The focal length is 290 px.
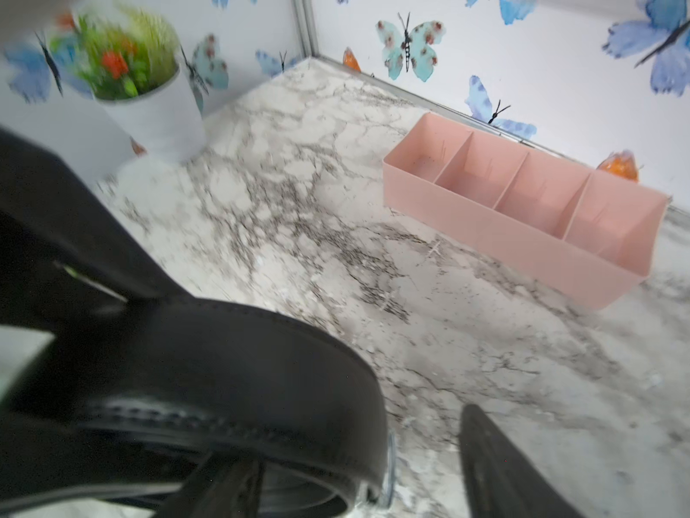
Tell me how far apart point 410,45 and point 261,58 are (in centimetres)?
33.1

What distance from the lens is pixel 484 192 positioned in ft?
1.31

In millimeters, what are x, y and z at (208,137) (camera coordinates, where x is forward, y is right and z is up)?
(549, -252, 212)

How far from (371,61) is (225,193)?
15.93 inches

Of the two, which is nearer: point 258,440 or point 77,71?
point 258,440

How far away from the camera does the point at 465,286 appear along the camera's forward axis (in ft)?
1.11

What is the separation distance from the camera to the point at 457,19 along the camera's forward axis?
17.45 inches

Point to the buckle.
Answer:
(389, 468)

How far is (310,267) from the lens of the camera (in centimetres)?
37.7

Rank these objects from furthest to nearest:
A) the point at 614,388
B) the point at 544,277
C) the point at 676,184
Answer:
the point at 676,184 → the point at 544,277 → the point at 614,388

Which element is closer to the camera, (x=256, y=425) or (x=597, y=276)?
(x=256, y=425)

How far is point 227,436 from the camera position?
0.06 m

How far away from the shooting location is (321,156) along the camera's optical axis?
0.49m

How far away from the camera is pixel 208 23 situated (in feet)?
1.81

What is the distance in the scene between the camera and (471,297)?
33.0 cm

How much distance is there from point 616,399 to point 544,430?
0.250 feet

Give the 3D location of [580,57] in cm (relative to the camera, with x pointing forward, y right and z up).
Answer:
(36.5, 30.9, 24.6)

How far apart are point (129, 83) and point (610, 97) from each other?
642 millimetres
